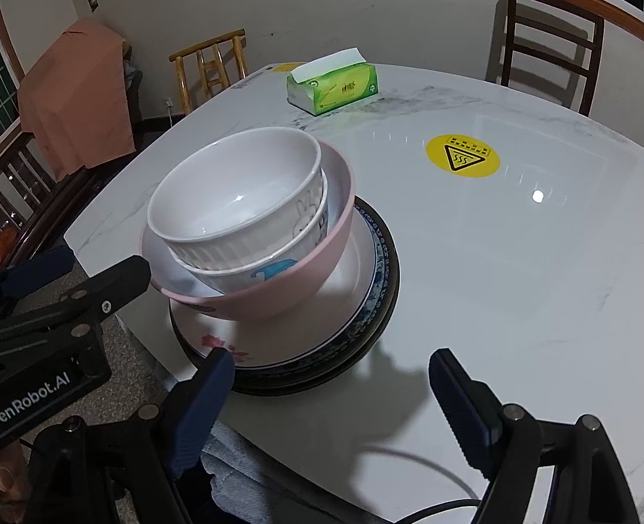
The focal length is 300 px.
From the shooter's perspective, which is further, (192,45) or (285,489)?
(192,45)

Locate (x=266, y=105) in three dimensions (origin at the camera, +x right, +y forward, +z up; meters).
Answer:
(-0.111, 0.521, 0.307)

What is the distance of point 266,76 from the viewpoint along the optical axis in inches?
25.56

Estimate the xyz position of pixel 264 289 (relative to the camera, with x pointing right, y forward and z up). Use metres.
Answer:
(-0.028, 0.142, -0.013)

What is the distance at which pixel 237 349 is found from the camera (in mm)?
206

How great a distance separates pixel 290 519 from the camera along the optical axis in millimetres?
164

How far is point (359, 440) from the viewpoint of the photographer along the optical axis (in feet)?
0.580

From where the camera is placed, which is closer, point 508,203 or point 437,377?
point 437,377

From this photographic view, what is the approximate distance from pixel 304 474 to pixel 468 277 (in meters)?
0.204

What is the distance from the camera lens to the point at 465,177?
0.306 metres

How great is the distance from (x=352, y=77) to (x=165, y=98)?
209.3 cm

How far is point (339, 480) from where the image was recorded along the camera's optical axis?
0.162 m

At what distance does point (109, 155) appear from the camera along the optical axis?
1.672 metres

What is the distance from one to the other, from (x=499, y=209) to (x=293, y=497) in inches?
13.00

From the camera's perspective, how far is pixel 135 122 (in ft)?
6.904

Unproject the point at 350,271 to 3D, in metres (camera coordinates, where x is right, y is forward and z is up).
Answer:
(0.022, 0.233, -0.008)

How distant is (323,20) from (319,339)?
4.387ft

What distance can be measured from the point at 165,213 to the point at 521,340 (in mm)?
279

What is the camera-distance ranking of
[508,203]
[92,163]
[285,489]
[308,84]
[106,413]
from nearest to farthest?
[285,489]
[508,203]
[308,84]
[106,413]
[92,163]

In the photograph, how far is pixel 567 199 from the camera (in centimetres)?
26.2

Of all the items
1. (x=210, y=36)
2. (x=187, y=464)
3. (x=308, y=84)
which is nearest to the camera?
(x=187, y=464)

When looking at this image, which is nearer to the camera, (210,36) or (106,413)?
(106,413)

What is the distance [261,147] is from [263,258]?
0.338 feet
